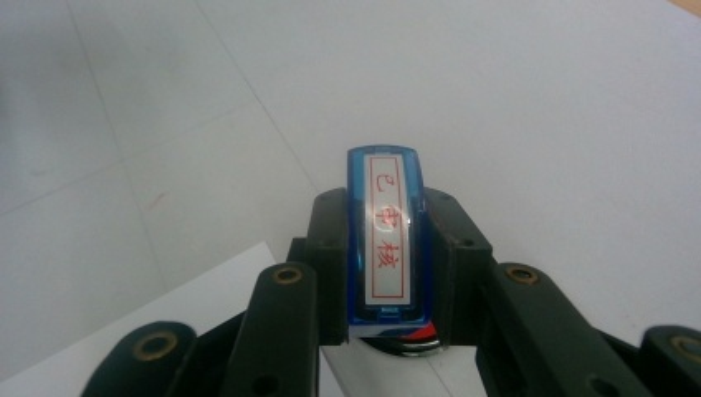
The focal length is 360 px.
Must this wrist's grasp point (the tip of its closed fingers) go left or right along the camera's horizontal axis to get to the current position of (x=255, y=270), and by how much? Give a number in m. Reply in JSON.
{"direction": "left", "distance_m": 0.056}

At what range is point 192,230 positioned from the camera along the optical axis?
0.19 m

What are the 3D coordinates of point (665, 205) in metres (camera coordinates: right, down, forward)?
(0.166, 0.004, 0.188)

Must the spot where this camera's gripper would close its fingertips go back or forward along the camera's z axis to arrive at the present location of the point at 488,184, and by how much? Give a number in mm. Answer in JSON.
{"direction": "forward", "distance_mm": 87}

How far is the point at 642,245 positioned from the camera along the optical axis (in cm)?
17.8

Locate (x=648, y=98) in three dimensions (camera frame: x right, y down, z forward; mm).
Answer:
(189, -63, 225)

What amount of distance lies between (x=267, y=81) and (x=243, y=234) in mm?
112

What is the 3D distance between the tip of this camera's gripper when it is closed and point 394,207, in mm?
27

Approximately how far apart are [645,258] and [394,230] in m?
0.16

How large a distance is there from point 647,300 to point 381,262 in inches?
6.22

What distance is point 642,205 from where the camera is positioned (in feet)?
0.62

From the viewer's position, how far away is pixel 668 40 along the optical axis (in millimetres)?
250

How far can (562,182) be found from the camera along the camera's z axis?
198 mm

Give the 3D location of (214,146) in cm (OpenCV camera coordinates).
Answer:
(-8.4, -3.2, 22.1)

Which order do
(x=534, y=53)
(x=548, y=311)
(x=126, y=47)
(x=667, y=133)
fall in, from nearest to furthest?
(x=548, y=311) → (x=667, y=133) → (x=534, y=53) → (x=126, y=47)

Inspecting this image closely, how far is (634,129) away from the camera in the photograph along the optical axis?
213 mm

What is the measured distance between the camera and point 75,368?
163 mm

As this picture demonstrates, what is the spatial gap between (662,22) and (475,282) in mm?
310

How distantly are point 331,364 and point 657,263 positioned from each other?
6.43 inches

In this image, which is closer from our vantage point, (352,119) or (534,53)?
(352,119)

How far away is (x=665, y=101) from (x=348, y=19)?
0.718ft

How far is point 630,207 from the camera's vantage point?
18.9 centimetres

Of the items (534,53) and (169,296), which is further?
(534,53)

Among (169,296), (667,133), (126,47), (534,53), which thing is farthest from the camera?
(126,47)

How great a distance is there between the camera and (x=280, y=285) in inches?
2.58

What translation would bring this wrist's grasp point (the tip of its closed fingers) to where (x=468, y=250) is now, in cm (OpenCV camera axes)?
(1.5, 0.4, -4.1)

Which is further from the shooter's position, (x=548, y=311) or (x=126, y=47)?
(x=126, y=47)
